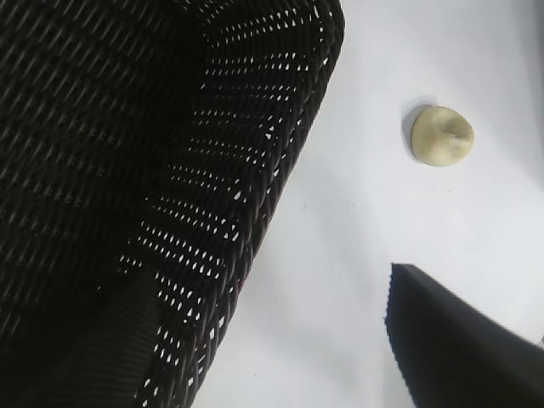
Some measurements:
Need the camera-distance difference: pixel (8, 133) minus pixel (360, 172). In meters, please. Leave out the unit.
-0.159
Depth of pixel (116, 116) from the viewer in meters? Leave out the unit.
0.278
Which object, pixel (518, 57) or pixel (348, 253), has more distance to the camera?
pixel (518, 57)
